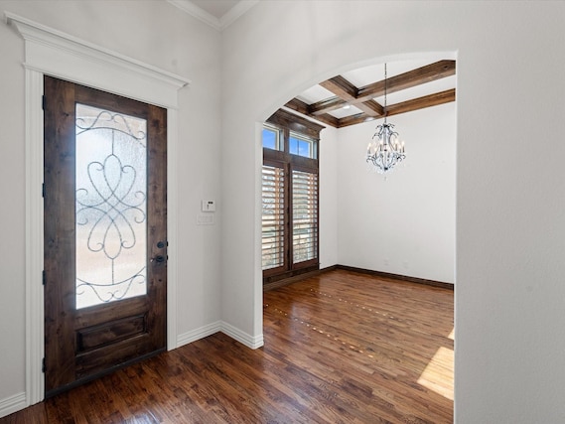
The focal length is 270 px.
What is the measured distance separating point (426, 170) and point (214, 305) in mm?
4300

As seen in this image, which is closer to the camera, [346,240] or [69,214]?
[69,214]

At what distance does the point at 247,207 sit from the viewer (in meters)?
2.85

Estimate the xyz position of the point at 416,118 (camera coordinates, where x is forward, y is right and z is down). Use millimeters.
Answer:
(5087, 2557, -1775)

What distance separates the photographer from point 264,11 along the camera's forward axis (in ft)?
8.79

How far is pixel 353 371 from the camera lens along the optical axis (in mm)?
2320

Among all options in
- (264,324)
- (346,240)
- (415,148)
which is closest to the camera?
(264,324)

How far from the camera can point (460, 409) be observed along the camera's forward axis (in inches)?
58.4

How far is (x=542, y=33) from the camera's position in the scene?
1268mm

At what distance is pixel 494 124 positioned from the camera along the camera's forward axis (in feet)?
4.59

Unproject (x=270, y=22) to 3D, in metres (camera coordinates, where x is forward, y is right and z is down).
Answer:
(2.63, -0.11, -1.82)

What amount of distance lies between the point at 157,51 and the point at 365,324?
3706mm

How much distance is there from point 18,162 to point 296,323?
298 centimetres

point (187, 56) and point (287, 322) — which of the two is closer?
point (187, 56)

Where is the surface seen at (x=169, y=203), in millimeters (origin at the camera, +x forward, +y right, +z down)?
(2739, -1102, -88)

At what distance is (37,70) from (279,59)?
185cm

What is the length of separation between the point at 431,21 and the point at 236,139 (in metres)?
1.98

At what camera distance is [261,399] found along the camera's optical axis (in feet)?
6.63

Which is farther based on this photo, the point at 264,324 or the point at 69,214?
the point at 264,324

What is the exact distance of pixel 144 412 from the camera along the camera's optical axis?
1935mm

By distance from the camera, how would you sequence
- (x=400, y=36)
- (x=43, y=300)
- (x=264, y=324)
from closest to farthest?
(x=400, y=36), (x=43, y=300), (x=264, y=324)

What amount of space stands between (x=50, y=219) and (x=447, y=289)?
213 inches

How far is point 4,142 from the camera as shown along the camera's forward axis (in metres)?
1.97
